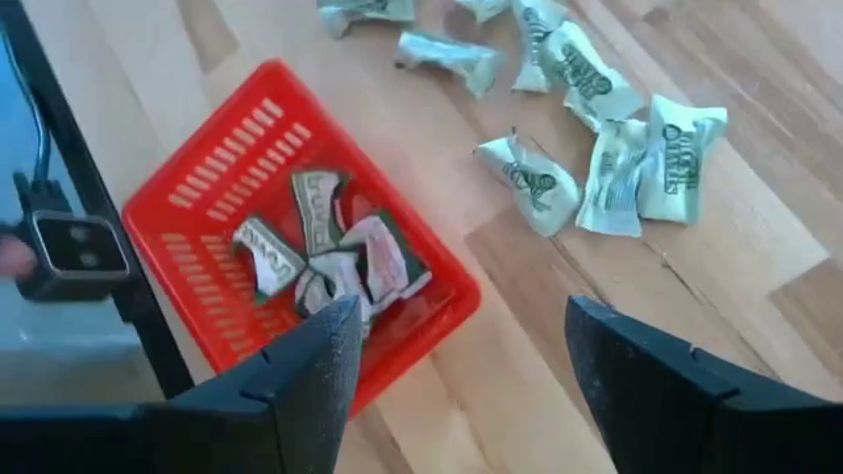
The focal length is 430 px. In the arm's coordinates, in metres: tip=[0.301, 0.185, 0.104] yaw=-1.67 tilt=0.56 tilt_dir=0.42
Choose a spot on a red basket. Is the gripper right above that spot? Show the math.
Red basket: at (198, 198)
Spot straight below the gripper: (517, 300)
Gap right in the picture ≈ -0.163 m
Gap up in the picture ≈ 0.054 m
Picture right, in the arm's axes = (cos(yaw), sin(yaw)) = (cos(-1.67), sin(-1.67)) = (-0.099, -0.995)
Picture up, in the arm's axes = (-sin(yaw), cos(yaw)) = (0.995, -0.099)
Move = gap right * picture right + gap up * picture up = -0.163 * (-0.099, -0.995) + 0.054 * (0.995, -0.099) = (0.070, 0.157) m
New position = tip + move = (0.301, 0.185) + (0.070, 0.157) = (0.371, 0.342) m
Length of the move = sqrt(0.070^2 + 0.157^2) = 0.172 m
Lined up (within 0.02 m)? 0.172 >= 0.02, so no
